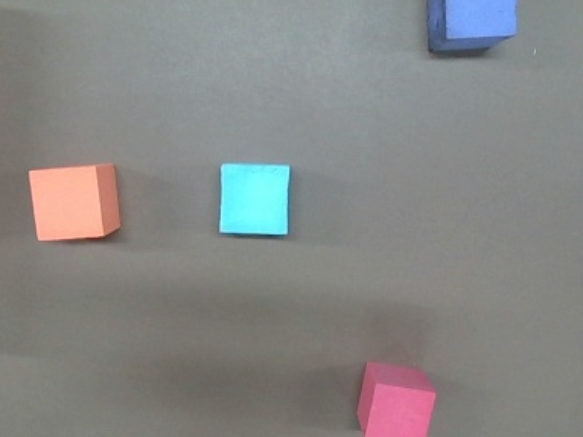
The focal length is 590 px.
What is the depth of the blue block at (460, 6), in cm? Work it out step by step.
Real size ≈ 7.3 cm
Endpoints: (428, 6), (515, 6)
Apparent size = 515 - 428 = 87 px
Depth = focal length × real size / apparent size = 590 × 7.3 / 87 = 49.5 cm
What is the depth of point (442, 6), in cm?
49.9
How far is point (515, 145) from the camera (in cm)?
56.6
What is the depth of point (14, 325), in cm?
60.4
